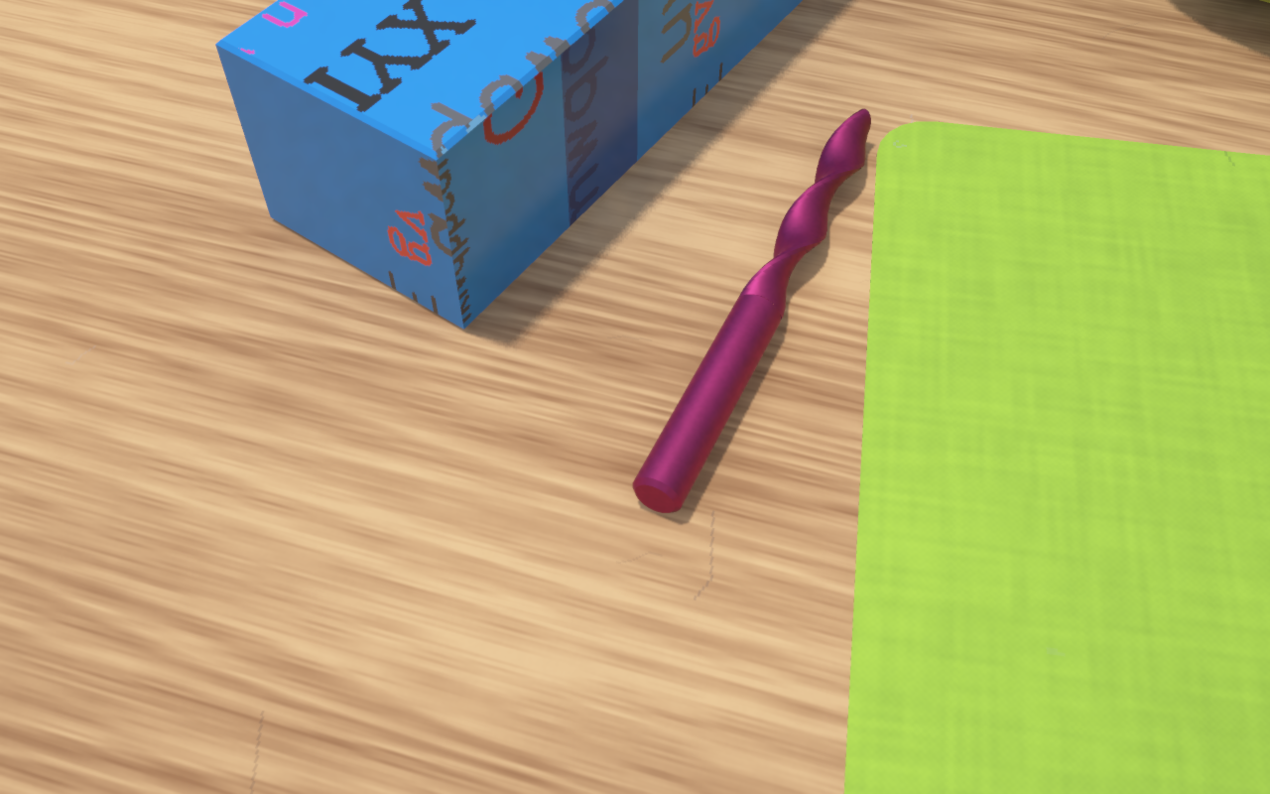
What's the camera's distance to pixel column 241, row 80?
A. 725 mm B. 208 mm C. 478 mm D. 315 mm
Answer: B. 208 mm
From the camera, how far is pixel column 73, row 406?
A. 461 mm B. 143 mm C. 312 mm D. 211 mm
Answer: D. 211 mm
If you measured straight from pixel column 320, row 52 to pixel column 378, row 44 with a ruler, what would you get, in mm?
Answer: 9 mm
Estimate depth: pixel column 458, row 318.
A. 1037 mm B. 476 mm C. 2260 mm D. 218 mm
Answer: D. 218 mm
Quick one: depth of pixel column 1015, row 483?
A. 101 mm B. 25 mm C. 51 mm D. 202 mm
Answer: D. 202 mm
